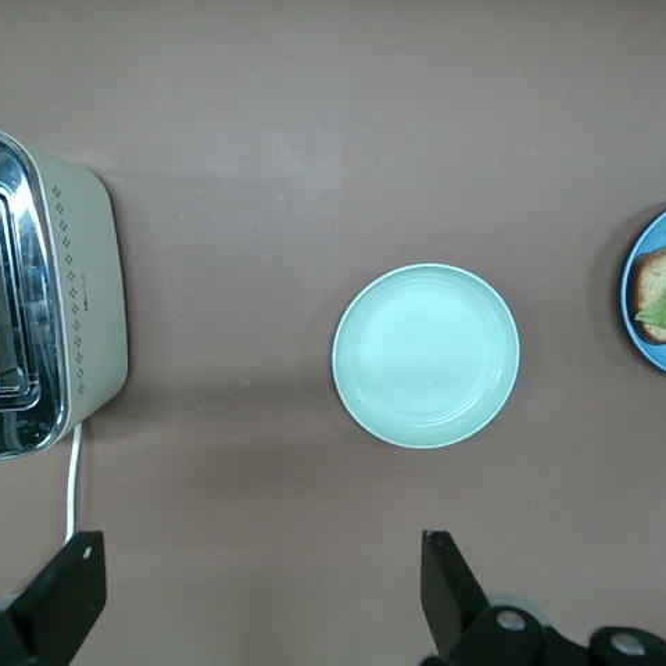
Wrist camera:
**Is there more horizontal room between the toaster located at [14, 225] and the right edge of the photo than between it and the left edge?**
yes

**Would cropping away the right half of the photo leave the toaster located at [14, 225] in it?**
yes

